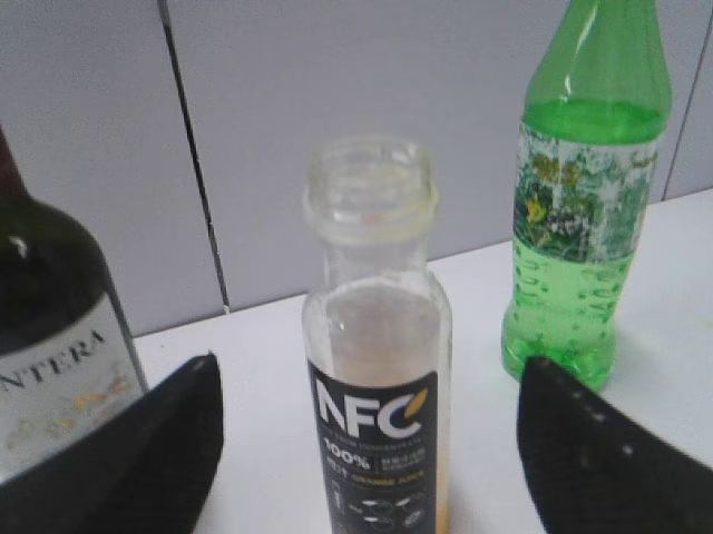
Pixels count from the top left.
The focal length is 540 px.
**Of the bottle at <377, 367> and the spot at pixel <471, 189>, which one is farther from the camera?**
spot at pixel <471, 189>

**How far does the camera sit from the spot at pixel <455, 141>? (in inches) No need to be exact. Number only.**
17

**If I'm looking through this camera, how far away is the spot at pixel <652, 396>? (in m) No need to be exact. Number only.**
0.32

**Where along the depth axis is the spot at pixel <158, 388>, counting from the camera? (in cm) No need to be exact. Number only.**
10

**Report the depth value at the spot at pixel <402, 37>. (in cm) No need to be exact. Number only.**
38

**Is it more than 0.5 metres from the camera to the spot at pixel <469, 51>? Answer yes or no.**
no

